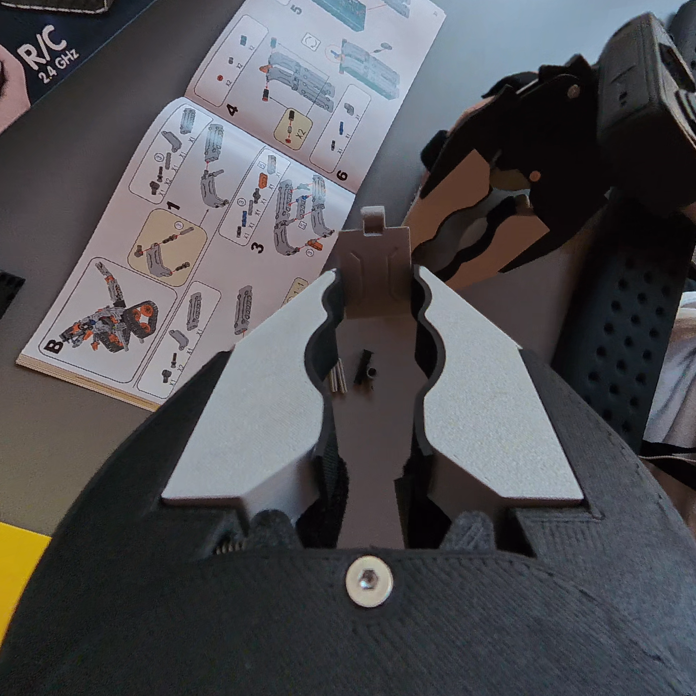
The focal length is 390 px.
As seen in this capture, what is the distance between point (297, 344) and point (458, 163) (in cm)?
16.9

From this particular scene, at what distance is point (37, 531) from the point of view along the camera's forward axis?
233mm

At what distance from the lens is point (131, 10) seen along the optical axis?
0.685ft

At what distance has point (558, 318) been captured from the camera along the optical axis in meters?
0.316

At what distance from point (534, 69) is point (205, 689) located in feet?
1.402

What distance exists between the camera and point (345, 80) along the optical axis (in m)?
0.266

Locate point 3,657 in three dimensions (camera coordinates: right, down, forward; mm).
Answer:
(-41, 36, 56)

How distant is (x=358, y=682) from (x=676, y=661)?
3.7cm

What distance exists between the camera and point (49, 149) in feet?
0.750

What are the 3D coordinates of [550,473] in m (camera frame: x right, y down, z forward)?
(0.035, 0.021, 0.067)

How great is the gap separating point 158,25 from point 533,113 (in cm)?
23.7

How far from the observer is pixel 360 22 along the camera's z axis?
271mm

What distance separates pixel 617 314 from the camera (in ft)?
0.999

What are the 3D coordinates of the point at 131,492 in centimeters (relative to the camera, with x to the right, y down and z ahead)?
(-3.5, 2.3, 7.1)

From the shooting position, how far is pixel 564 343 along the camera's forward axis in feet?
1.015

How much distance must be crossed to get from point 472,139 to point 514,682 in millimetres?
222

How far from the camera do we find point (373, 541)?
277 millimetres
